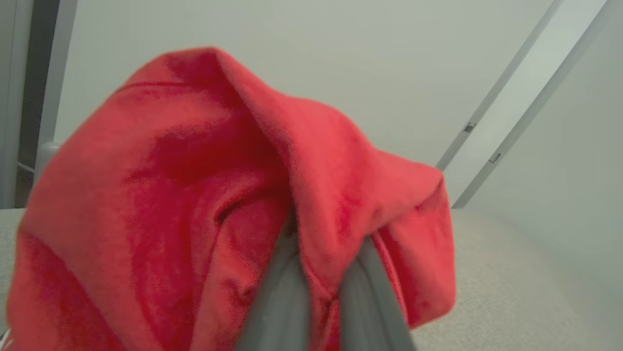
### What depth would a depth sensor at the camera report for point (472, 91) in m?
0.968 metres

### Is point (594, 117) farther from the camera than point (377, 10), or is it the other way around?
Point (594, 117)

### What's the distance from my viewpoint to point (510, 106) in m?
1.006 metres

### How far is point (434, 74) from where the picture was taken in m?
0.819 metres

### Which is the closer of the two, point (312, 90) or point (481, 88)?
Point (312, 90)

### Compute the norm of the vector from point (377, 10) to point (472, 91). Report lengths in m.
0.516 metres

